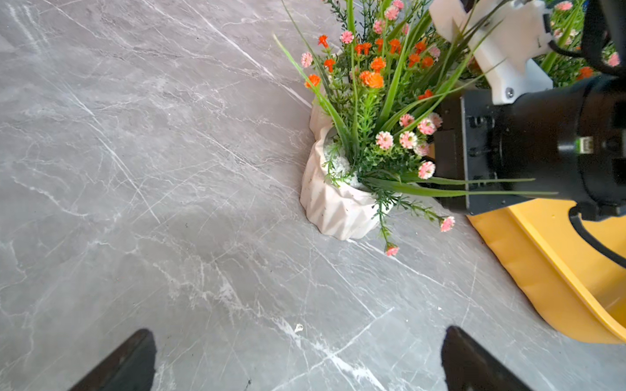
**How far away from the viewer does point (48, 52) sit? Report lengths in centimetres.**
33.7 cm.

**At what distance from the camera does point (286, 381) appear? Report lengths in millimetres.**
243 mm.

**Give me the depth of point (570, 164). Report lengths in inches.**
5.7 in.

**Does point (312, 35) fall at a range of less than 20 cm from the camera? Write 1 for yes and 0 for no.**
0

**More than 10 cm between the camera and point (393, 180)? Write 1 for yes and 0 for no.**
1

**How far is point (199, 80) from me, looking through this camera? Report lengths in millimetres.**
360 mm.

